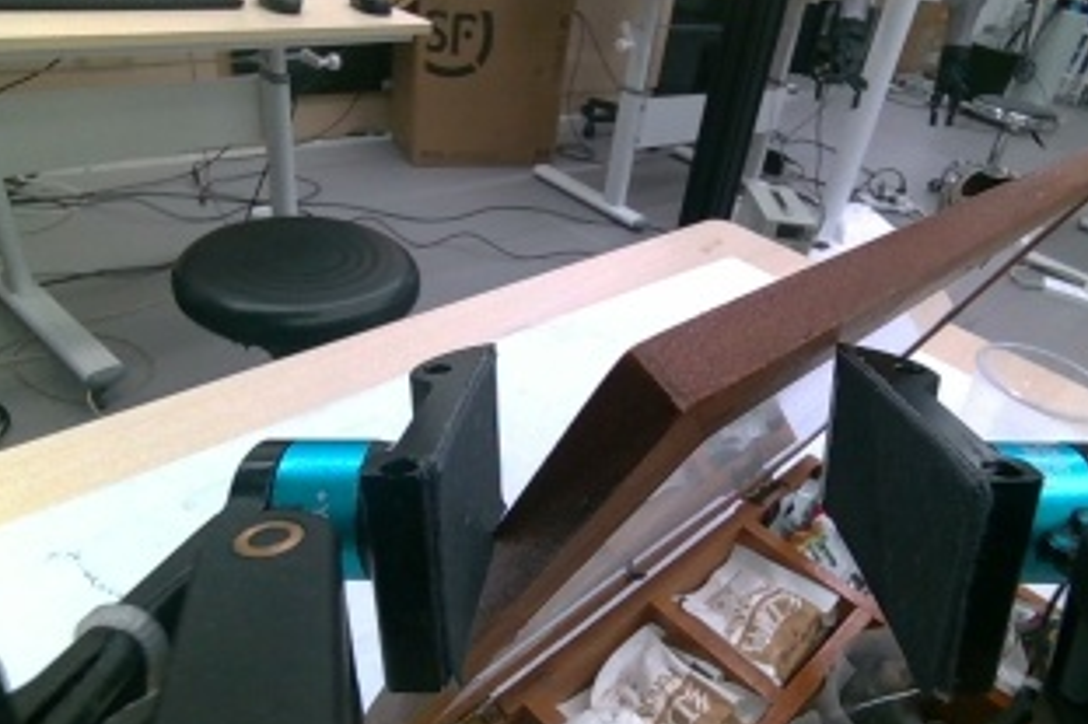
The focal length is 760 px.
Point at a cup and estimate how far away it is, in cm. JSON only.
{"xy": [1037, 400], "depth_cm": 40.1}
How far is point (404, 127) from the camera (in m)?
2.568
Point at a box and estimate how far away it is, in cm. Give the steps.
Location: (477, 75)
Endpoints: (393, 71), (561, 71)
Apparent size = 561 - 393 = 168 px
Actual size ≈ 55.4 cm
Depth = focal length × actual size / apparent size = 760 × 55.4 / 168 = 250.6 cm
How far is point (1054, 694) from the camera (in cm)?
7.3
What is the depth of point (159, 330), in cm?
163.0
